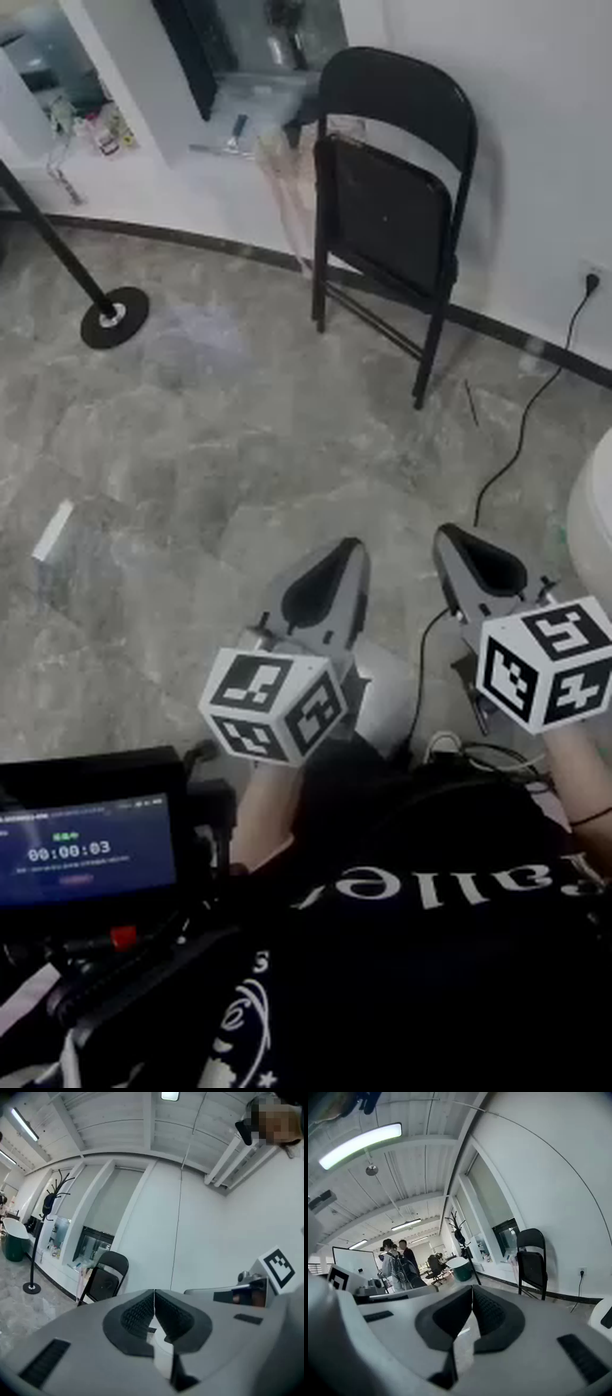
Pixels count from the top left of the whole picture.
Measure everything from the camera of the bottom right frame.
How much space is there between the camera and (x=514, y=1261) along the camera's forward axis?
1254 mm

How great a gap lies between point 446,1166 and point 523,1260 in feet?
8.341

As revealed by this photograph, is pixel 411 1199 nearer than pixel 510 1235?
No

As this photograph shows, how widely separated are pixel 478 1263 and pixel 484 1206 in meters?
1.544

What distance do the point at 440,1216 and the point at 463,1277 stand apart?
3.207 m

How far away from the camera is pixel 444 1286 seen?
2880 mm

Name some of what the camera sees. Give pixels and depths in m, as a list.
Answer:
- chair [533, 1261]: 0.768 m

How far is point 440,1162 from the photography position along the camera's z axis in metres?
1.641

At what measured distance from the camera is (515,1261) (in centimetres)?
124.9

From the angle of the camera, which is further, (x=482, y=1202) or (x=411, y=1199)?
(x=411, y=1199)

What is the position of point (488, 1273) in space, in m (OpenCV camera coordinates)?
(0.715, 0.764, 2.176)

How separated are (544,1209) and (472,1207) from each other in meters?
1.354

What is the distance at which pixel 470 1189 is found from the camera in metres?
1.807

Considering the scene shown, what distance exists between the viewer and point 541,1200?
2.025ft

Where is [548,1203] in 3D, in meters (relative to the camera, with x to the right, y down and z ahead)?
(0.816, -0.385, 0.557)

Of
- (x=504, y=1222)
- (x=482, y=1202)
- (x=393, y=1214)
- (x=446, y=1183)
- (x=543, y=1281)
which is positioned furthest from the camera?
(x=393, y=1214)

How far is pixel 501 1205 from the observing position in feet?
4.338

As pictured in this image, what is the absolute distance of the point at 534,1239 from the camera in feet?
2.401
